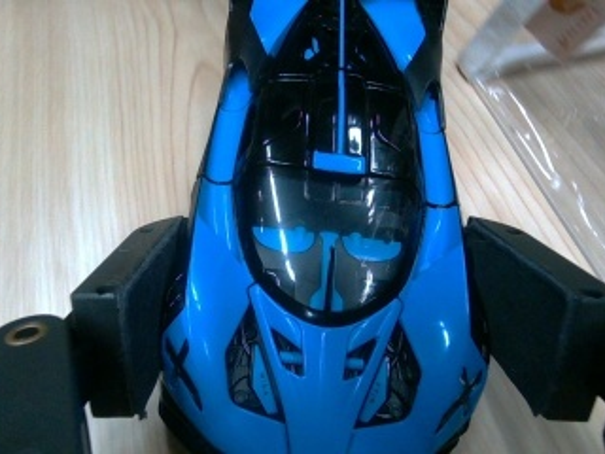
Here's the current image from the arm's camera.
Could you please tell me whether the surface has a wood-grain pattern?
Yes, the surface has a wood-grain pattern.
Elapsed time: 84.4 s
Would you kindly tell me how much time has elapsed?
The elapsed time is 84.4 s.
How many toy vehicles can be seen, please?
Just one
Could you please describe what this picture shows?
A shiny blue and black toy car sits between two black gripper fingers on a light wood-grain surface, with a clear plastic item at the upper right.
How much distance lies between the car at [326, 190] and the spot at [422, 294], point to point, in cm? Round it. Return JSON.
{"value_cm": 3}
